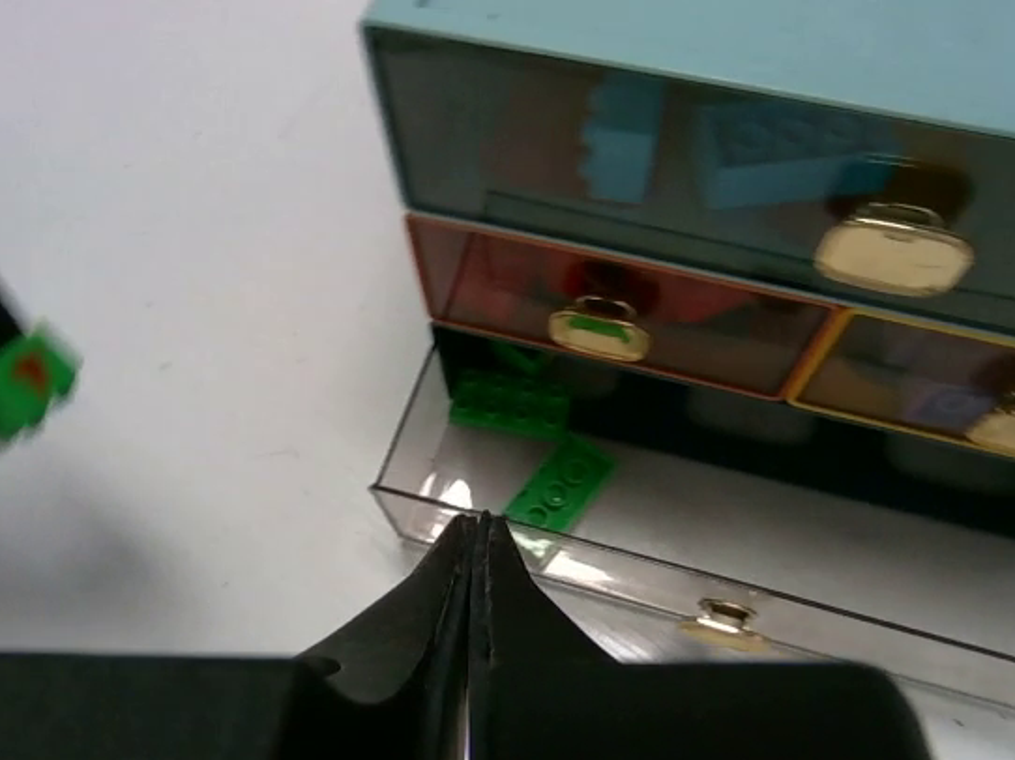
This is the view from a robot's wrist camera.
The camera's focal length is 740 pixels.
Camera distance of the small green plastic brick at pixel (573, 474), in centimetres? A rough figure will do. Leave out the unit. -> 38
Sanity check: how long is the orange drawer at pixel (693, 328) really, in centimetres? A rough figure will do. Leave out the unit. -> 16
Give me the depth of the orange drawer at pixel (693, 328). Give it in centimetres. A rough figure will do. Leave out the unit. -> 29
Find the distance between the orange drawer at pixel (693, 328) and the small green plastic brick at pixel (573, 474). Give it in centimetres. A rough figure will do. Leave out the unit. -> 12
